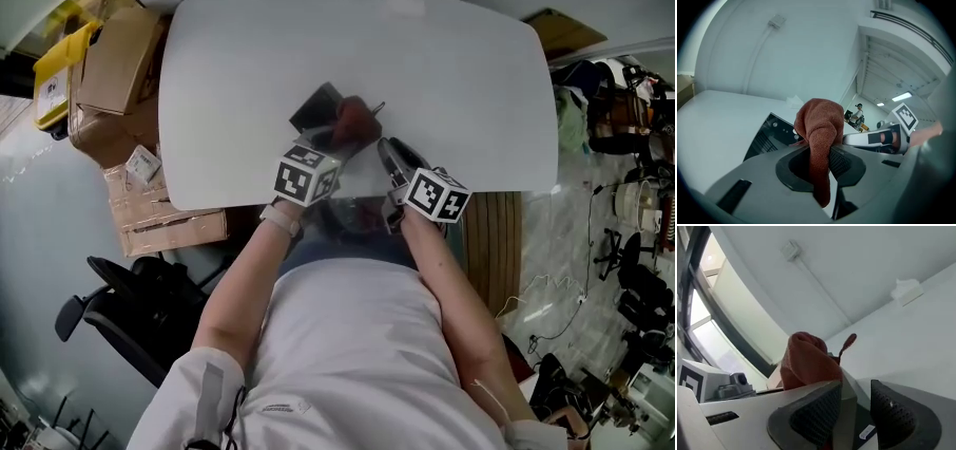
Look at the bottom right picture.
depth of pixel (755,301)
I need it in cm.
123.6cm
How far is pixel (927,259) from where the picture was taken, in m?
0.326m
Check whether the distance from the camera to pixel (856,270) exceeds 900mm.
no
